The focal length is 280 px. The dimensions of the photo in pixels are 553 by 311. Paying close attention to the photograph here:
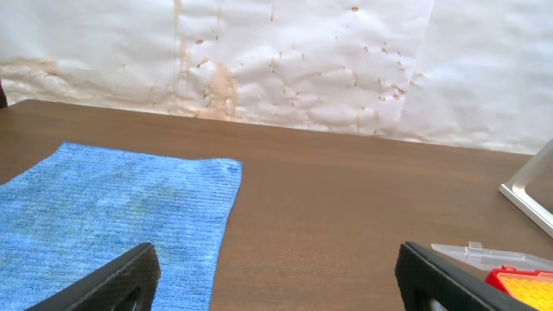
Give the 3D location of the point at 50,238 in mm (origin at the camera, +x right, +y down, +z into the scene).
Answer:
(-231, 87, 292)

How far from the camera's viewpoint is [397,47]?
0.54 m

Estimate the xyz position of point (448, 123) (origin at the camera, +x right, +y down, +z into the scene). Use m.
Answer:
(0.389, -0.073, 0.609)

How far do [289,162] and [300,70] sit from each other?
0.667 feet

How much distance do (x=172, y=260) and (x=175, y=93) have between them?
0.40 metres

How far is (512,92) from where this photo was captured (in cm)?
57.8

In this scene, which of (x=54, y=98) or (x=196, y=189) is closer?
(x=196, y=189)

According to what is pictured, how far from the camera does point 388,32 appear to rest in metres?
0.53

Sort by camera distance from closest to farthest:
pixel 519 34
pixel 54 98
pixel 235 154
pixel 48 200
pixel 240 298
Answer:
pixel 240 298 < pixel 48 200 < pixel 235 154 < pixel 519 34 < pixel 54 98

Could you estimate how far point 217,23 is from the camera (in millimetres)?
532

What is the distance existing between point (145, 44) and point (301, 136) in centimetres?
36.1

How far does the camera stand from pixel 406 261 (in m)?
0.09

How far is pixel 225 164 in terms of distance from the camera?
0.44m

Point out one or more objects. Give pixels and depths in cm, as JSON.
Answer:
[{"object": "blue woven cloth", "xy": [103, 215], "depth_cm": 32.9}]

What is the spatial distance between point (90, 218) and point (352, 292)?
0.30 meters

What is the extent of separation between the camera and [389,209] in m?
0.41

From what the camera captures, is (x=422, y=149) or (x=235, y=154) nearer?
(x=235, y=154)

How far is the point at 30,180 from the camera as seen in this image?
0.37 m
